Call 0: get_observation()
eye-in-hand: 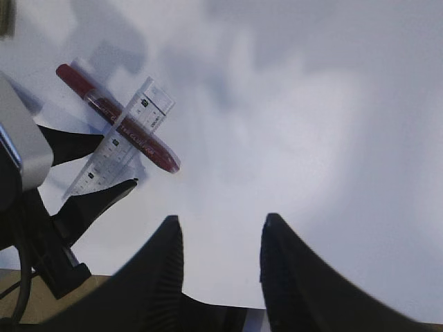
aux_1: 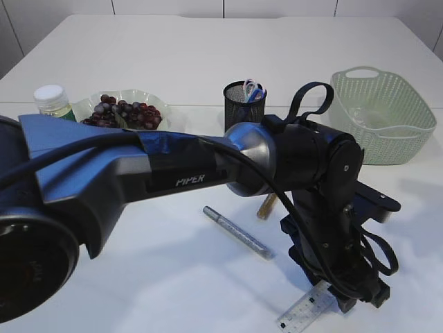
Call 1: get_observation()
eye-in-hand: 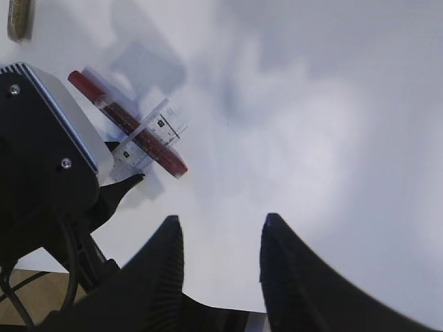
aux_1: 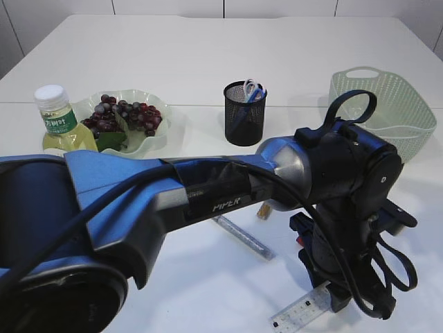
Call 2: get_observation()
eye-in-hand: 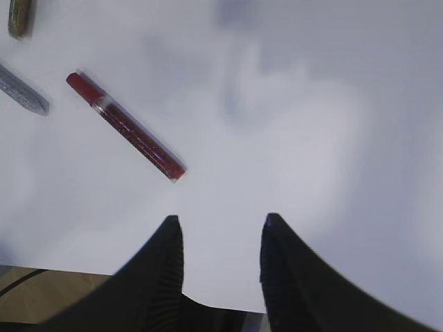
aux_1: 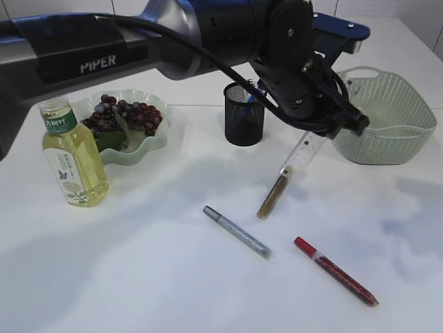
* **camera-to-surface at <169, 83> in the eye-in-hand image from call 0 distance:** 27.0 cm
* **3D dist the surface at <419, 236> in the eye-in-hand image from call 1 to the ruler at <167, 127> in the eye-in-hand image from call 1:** 20.9 cm
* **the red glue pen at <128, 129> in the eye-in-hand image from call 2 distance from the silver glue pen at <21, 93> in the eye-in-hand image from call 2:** 11.6 cm
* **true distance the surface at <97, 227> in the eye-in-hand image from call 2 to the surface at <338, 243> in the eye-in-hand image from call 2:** 23.2 cm
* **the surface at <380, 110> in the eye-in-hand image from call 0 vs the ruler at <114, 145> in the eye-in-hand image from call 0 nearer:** The surface at <380, 110> in the eye-in-hand image from call 0
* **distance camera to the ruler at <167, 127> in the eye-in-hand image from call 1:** 28.1 cm
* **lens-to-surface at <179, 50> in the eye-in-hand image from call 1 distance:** 26.8 cm
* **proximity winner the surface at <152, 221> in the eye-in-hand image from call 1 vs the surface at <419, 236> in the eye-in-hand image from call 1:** The surface at <419, 236> in the eye-in-hand image from call 1
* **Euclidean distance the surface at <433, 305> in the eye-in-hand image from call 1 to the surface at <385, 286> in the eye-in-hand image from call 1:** 3.6 cm
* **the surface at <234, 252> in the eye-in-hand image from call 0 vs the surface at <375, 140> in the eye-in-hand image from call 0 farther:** The surface at <234, 252> in the eye-in-hand image from call 0
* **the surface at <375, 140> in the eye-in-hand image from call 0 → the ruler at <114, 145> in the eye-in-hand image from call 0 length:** 20.6 cm
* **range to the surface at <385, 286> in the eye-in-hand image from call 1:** 26.9 cm
